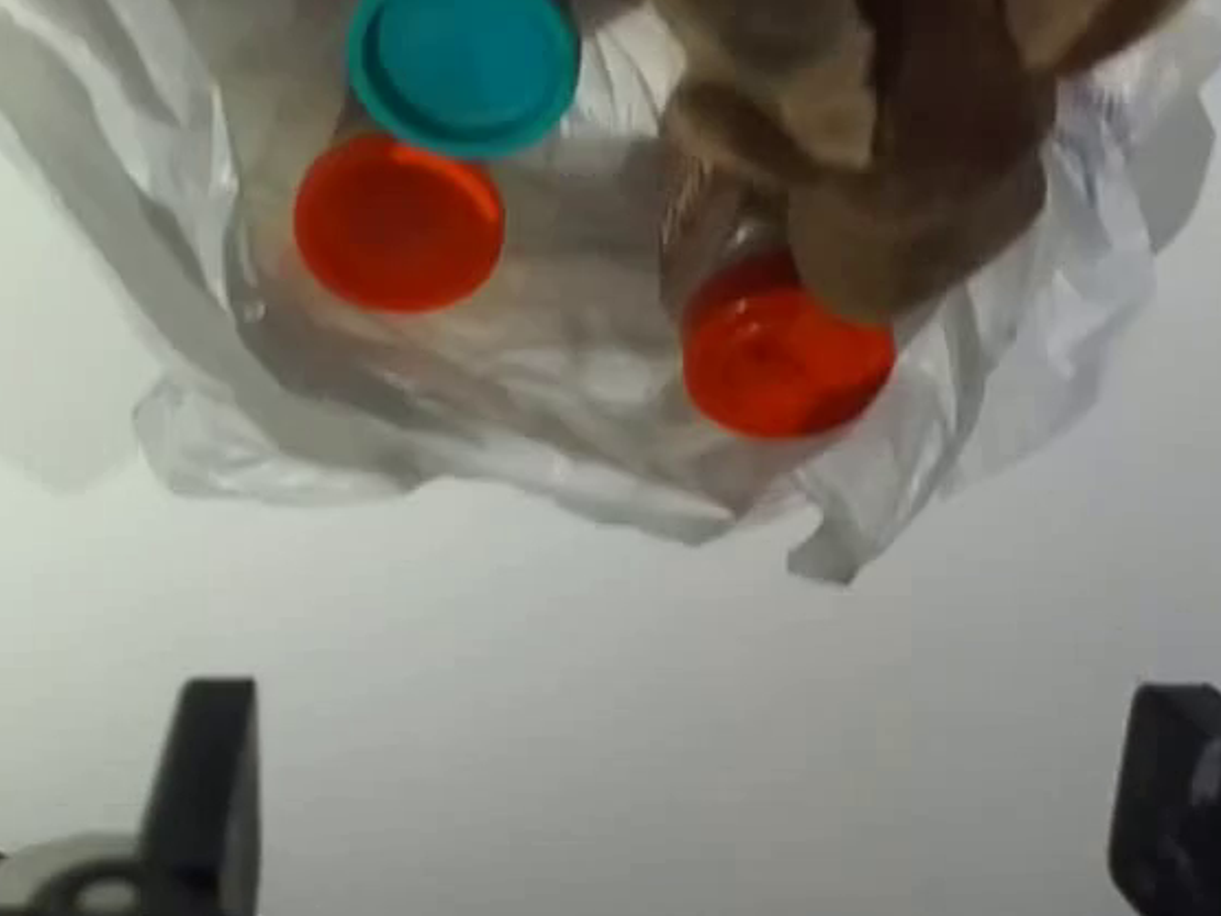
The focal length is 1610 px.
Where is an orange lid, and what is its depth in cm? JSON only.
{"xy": [398, 207], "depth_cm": 38.4}
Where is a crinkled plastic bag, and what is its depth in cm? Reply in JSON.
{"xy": [146, 38], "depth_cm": 31.5}
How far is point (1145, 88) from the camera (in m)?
0.335
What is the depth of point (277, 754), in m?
0.685
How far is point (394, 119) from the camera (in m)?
0.360
